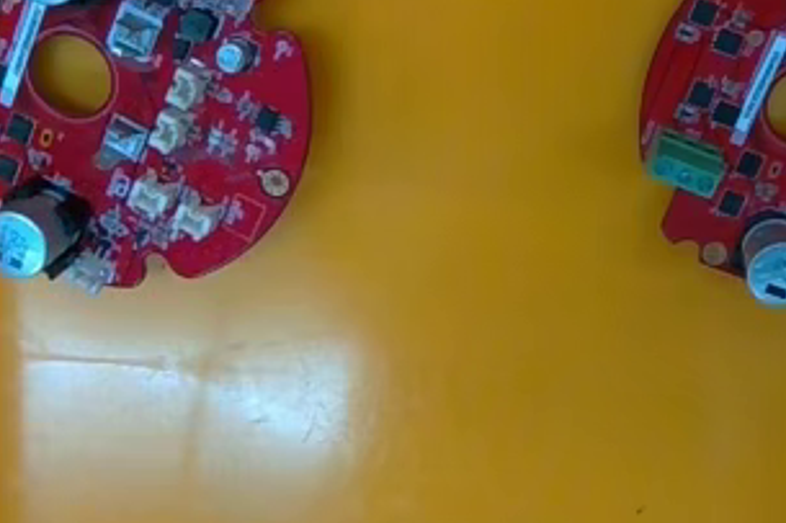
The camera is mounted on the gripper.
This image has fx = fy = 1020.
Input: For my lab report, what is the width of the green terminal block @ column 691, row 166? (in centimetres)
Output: 1.6 centimetres
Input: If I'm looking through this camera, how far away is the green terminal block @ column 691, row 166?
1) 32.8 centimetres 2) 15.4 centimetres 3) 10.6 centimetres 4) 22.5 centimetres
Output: 4) 22.5 centimetres
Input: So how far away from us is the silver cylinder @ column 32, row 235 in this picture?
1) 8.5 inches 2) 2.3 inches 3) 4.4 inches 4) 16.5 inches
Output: 1) 8.5 inches
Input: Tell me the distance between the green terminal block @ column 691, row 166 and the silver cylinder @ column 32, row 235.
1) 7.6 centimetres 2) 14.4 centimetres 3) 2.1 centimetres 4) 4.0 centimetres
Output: 2) 14.4 centimetres
